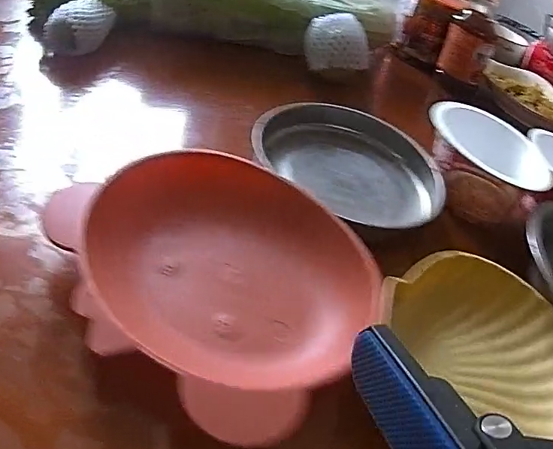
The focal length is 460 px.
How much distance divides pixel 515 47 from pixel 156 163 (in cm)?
64.5

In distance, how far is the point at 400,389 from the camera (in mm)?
95

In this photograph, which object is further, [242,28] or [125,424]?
[242,28]

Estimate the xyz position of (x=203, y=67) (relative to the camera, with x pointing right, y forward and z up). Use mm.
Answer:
(-65, 409, 146)

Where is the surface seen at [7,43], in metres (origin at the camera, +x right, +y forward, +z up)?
(-0.262, 0.377, 0.183)

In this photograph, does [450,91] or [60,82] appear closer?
[60,82]

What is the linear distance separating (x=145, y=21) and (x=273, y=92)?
6.14 inches

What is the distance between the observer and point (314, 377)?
184 millimetres

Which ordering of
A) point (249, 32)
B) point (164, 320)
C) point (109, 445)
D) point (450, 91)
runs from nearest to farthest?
1. point (109, 445)
2. point (164, 320)
3. point (249, 32)
4. point (450, 91)

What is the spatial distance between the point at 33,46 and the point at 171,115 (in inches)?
7.19

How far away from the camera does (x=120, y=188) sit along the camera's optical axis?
0.233 meters

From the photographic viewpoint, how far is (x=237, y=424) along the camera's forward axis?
15.8cm

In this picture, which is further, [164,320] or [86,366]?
[164,320]

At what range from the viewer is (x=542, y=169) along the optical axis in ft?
1.061

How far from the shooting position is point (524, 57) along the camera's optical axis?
2.070ft

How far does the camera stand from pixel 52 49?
1.236 ft

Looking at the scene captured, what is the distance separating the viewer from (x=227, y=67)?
0.422 metres

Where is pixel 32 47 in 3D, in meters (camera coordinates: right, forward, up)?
(-0.230, 0.378, 0.173)

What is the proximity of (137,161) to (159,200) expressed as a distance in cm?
2.5

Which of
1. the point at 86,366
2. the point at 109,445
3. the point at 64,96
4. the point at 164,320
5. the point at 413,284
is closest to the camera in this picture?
the point at 109,445

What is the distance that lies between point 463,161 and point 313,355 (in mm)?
185

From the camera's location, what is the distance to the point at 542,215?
0.946ft

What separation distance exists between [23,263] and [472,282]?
0.254m
